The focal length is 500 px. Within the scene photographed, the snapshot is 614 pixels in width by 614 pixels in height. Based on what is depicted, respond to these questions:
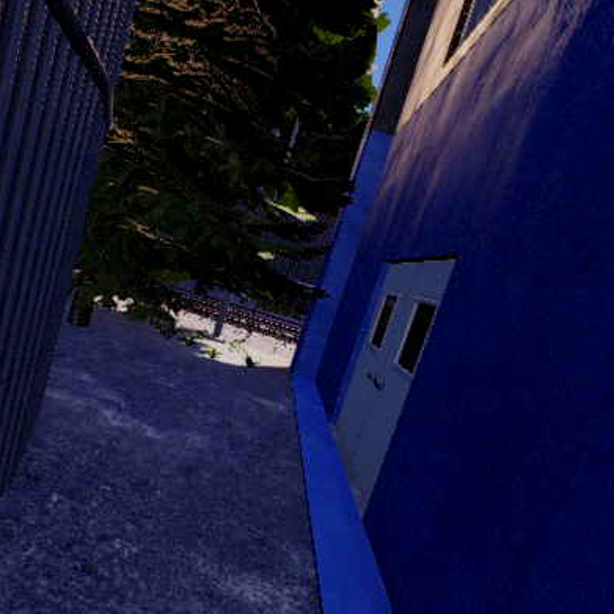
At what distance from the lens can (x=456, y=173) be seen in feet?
17.3

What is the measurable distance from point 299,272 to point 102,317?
852cm

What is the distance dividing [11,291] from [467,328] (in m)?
2.91

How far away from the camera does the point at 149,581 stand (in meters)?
2.79

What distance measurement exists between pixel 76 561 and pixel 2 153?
2.28m

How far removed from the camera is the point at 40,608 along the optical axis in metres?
2.30

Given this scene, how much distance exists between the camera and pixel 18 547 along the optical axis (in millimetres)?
2674

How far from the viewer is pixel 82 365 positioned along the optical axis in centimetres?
654

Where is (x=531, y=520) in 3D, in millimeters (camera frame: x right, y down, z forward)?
(979, 957, 2281)

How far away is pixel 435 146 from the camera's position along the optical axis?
6.51 meters

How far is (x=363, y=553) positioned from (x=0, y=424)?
2.86 meters

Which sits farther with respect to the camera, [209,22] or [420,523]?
[209,22]

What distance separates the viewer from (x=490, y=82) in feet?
16.9

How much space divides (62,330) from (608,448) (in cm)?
834

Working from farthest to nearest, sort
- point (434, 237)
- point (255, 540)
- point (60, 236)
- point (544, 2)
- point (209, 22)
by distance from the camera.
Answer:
point (209, 22), point (434, 237), point (544, 2), point (255, 540), point (60, 236)

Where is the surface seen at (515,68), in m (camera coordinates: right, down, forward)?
(1.68, -1.93, 4.57)

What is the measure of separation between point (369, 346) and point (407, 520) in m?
3.50

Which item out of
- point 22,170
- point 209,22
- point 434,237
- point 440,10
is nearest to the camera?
point 22,170

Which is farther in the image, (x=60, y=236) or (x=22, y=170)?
(x=60, y=236)

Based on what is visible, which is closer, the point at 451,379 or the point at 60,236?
the point at 60,236

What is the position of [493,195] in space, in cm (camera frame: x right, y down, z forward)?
(137, -81, 408)

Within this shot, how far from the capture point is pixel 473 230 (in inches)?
167

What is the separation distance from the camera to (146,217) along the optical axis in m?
6.61
